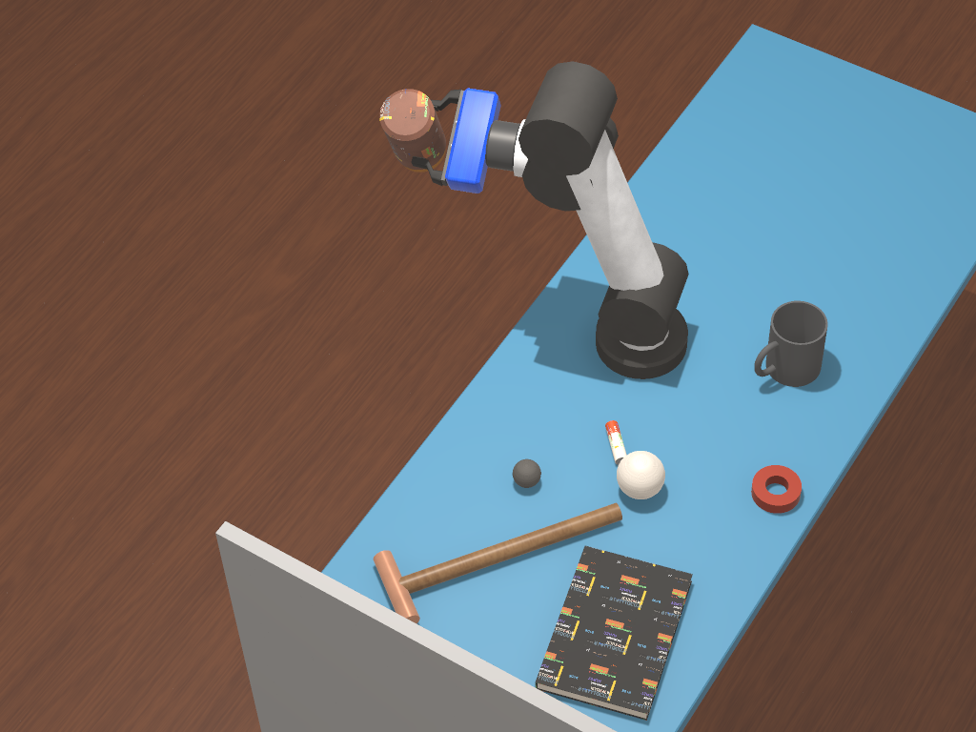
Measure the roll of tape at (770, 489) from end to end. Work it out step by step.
True size ≈ 6.8 cm
Opposite edges: (751, 489), (801, 489)
Apparent size = 801 - 751 = 50 px
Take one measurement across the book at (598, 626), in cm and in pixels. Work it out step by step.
True size ≈ 15.2 cm
Opposite edges: (559, 613), (669, 649)
Apparent size = √((669 - 559)² + (649 - 613)²) = 116 px
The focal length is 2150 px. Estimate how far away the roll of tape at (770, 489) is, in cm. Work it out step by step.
Depth = focal length × true size / apparent size = 2150 × 6.8 / 50 = 292.4 cm
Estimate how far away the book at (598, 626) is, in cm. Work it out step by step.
Depth = focal length × true size / apparent size = 2150 × 15.2 / 116 = 281.7 cm
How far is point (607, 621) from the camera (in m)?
2.83
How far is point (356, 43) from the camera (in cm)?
470.2
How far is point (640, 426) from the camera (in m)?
3.05
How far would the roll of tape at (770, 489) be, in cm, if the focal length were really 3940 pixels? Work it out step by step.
Depth = focal length × true size / apparent size = 3940 × 6.8 / 50 = 535.8 cm
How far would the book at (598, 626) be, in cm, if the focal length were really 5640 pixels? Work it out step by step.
Depth = focal length × true size / apparent size = 5640 × 15.2 / 116 = 739.0 cm
